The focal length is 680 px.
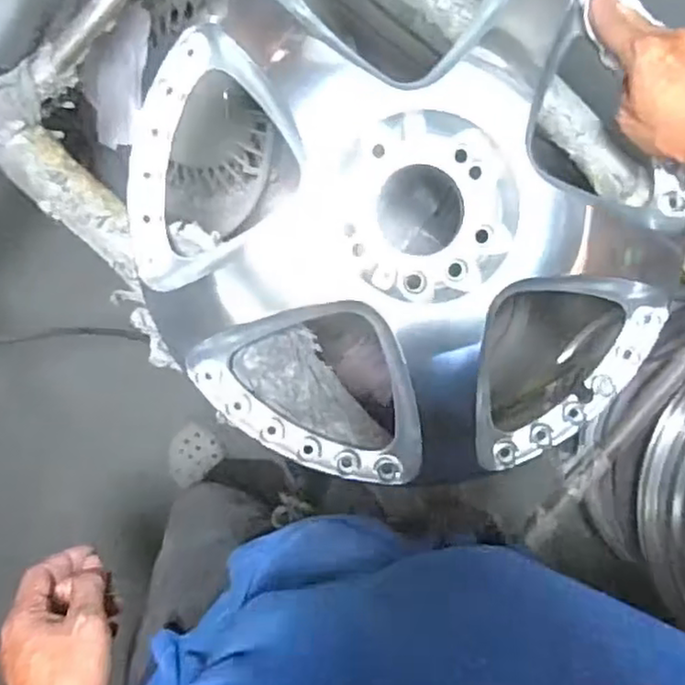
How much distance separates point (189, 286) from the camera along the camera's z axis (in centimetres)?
51.9

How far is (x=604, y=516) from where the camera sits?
1.02m

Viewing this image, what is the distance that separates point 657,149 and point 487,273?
0.16 metres

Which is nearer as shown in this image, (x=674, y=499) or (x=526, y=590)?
(x=526, y=590)

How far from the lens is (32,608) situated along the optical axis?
1.683 feet

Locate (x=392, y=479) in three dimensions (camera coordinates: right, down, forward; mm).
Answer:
(40, 108, 546)

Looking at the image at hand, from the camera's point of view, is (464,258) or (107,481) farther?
(107,481)

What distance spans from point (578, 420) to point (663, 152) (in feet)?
0.72

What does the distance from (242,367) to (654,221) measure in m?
0.36

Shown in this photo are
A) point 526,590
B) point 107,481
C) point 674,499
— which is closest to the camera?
point 526,590

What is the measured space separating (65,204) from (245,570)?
31.5cm

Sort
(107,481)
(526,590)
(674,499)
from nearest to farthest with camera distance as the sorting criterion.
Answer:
(526,590)
(674,499)
(107,481)

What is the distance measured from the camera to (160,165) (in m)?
0.52

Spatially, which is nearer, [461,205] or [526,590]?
[526,590]

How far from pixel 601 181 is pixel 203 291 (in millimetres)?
336

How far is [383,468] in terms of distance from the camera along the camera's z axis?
0.55m

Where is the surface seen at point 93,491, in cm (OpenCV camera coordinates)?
(-46.8, 27.8, 133.7)

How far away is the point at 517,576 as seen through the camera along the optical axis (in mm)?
374

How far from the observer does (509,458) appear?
547mm

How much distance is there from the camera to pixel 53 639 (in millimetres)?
498

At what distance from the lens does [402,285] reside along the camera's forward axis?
1.790 ft

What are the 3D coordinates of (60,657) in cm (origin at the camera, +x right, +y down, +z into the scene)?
(-19.1, 21.3, 48.9)

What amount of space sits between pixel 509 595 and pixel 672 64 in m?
0.35
